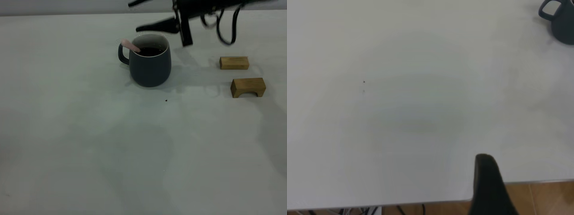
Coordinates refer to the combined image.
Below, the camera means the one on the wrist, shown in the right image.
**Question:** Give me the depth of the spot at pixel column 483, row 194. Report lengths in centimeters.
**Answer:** The spot at pixel column 483, row 194 has a depth from the camera of 9.0 cm.

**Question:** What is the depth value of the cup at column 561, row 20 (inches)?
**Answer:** The range from the camera to the cup at column 561, row 20 is 21.1 in.

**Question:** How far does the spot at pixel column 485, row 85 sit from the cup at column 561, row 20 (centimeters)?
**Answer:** A straight line from the cup at column 561, row 20 to the spot at pixel column 485, row 85 would be 19.1 cm long.

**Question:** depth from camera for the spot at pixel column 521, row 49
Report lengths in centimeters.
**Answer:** Along the camera's viewing axis, the spot at pixel column 521, row 49 is 58.6 cm out.

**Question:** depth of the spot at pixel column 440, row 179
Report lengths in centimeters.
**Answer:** In camera coordinates, the spot at pixel column 440, row 179 has a depth of 46.2 cm.

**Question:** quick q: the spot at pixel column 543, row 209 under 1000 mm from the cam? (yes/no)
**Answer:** no

